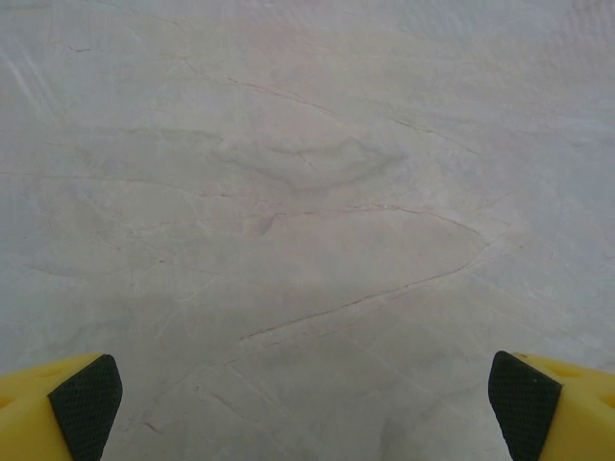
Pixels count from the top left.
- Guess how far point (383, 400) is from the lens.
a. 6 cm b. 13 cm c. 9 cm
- b
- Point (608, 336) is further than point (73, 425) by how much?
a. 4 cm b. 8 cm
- b
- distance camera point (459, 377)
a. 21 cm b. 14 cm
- b
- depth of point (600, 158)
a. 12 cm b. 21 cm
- b
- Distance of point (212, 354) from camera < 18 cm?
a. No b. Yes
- b
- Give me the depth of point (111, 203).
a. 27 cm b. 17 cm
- b
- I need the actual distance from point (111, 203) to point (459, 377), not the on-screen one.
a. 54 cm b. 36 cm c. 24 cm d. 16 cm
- d
